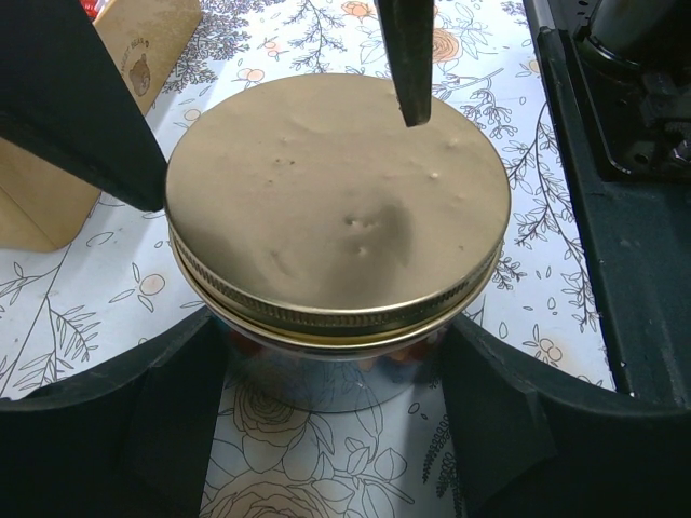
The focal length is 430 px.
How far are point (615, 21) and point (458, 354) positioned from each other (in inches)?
8.48

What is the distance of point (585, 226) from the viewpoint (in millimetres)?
184

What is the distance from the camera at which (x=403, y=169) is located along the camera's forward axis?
10.0 centimetres

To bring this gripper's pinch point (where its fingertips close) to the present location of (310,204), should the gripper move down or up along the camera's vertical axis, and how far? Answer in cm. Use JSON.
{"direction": "up", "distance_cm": 3.1}

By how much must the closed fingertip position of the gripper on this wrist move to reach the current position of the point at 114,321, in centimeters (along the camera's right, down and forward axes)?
(-7.9, 0.3, 0.3)

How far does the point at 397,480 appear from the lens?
0.415ft

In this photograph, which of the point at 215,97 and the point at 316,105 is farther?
the point at 215,97

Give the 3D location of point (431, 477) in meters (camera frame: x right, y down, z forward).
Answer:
(0.029, 0.065, 0.127)

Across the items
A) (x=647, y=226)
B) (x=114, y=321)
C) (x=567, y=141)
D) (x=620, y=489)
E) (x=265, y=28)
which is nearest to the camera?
(x=620, y=489)

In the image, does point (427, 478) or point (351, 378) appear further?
point (427, 478)

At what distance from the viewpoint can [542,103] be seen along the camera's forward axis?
0.733ft

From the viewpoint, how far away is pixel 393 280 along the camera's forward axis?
0.274ft

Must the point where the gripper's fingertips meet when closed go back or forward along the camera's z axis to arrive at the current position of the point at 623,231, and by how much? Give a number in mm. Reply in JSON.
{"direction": "forward", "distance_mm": 33}

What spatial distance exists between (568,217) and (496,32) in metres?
0.145

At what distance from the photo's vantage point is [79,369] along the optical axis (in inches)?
5.60

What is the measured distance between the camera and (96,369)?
0.087 metres

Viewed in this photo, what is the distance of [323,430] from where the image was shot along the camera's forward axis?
0.439 feet

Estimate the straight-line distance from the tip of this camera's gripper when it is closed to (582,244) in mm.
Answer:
113

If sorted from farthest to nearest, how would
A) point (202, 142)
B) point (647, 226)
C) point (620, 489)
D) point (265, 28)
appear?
1. point (265, 28)
2. point (647, 226)
3. point (202, 142)
4. point (620, 489)

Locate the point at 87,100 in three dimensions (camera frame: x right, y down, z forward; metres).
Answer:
(-0.049, -0.032, 0.083)

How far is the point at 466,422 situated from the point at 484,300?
0.060 metres

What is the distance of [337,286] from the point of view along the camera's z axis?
8.3 centimetres

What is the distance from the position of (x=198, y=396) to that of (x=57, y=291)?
0.284 feet

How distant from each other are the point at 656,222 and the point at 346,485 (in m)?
0.173

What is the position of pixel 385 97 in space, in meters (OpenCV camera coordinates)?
(0.013, -0.045, 0.116)

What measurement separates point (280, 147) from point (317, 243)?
31 mm

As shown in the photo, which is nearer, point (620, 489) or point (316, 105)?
point (620, 489)
